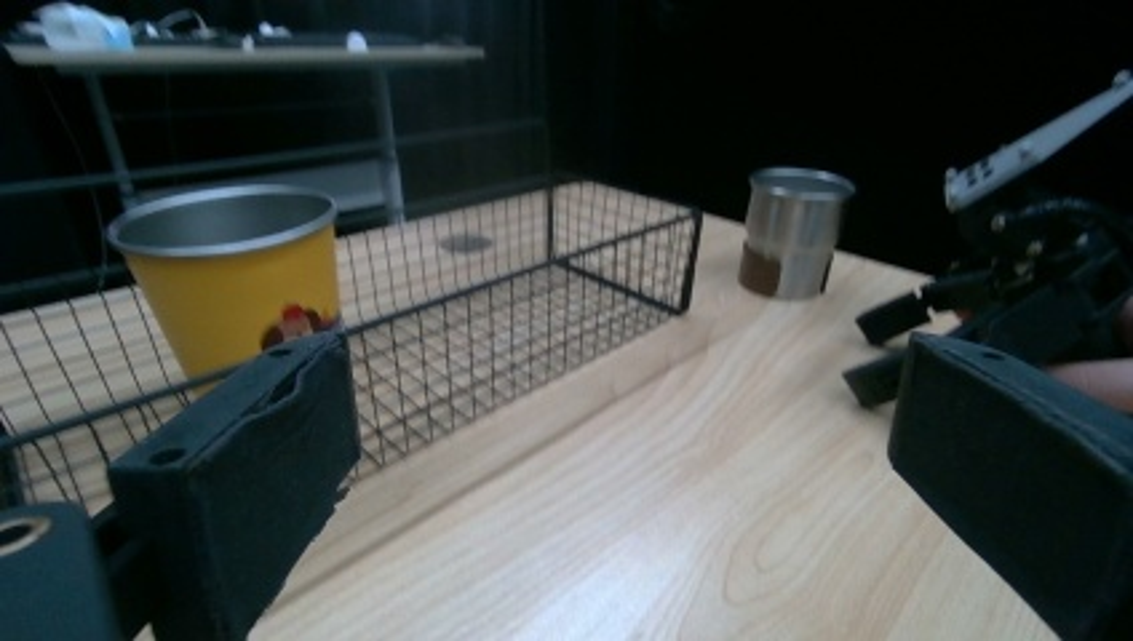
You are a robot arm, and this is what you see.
To drag a cursor across this photo from the metal cup near (800, 196) to the yellow cup near (268, 289), which way would you move the mouse, right or left?
left

Would the yellow cup near (268, 289) be on the right or left hand side of a person facing the camera head-on?
right

Swinging the camera right or left would put the metal cup near (800, 196) closer to the centre of view. Which is it?
right

If I tell someone to run a cable straight from the camera to one object, which needs less cable, the metal cup near (800, 196) or the yellow cup near (268, 289)?
the yellow cup

